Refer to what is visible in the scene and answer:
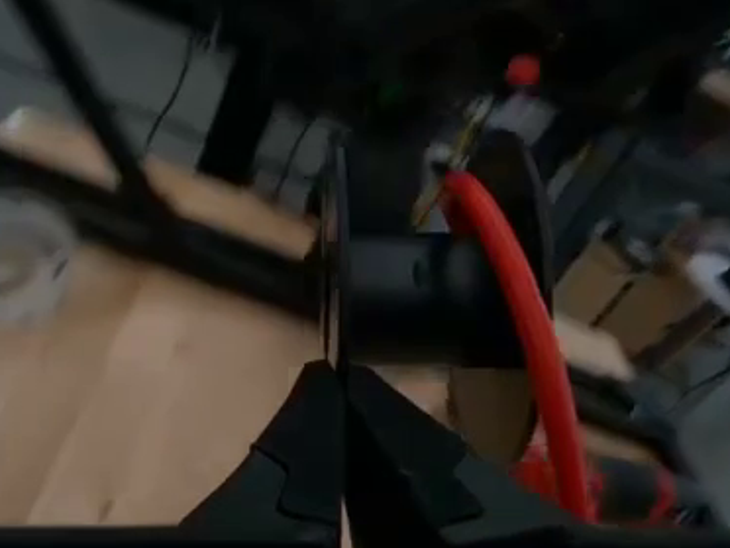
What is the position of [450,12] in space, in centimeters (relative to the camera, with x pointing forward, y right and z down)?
(16.4, 2.1, -6.5)

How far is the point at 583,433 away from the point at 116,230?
18.37 inches

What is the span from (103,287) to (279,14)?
374mm

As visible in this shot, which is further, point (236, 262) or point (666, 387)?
point (666, 387)

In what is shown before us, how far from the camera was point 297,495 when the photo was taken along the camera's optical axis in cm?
6.2

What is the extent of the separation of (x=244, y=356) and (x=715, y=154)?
2.53m

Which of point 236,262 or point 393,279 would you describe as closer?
point 393,279

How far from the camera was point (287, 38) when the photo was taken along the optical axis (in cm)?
17.8

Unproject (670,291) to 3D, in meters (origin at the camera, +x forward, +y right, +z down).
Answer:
(2.422, 1.069, 0.065)

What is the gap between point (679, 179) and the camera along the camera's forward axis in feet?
7.82

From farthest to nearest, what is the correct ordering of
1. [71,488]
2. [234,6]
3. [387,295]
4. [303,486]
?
1. [71,488]
2. [234,6]
3. [387,295]
4. [303,486]

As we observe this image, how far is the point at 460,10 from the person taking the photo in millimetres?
163

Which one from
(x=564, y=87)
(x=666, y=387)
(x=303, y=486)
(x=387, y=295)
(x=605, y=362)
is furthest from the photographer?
(x=666, y=387)

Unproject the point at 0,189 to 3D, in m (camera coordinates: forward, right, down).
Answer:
(0.510, -0.312, -0.073)

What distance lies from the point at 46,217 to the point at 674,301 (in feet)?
7.86

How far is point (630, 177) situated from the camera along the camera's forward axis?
238.9 centimetres

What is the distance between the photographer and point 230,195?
68.1 cm

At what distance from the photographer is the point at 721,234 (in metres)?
2.56

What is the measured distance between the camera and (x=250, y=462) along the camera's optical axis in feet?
0.23

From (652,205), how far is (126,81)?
82.81 inches

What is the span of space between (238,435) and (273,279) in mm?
169

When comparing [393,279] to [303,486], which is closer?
[303,486]

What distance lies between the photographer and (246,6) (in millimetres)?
176
